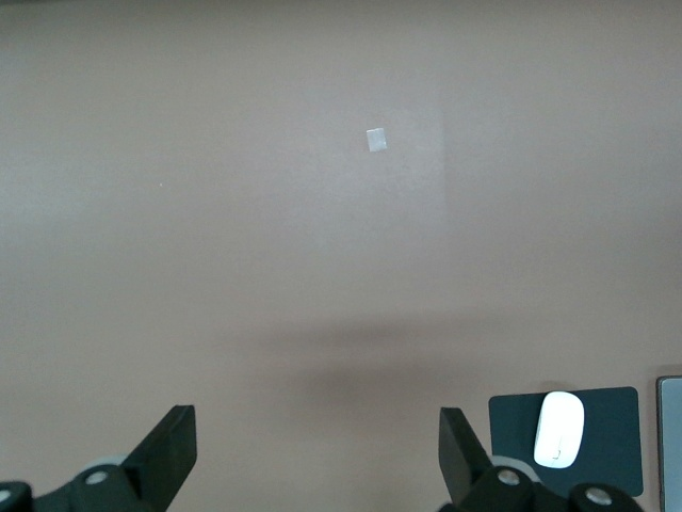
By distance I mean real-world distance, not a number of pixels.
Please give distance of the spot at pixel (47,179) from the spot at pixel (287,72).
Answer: Around 398 mm, point to point.
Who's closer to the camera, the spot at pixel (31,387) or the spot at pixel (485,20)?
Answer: The spot at pixel (485,20) sits closer.
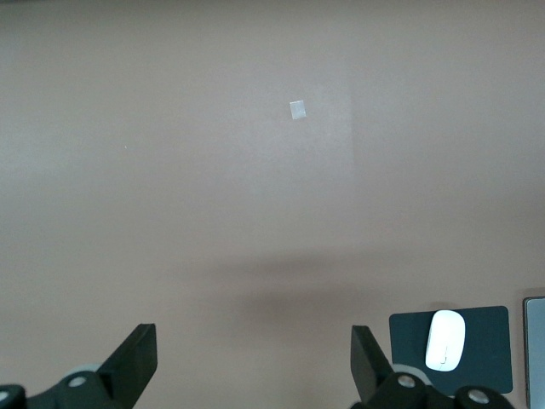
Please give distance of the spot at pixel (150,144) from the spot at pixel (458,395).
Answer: Around 603 mm, point to point.
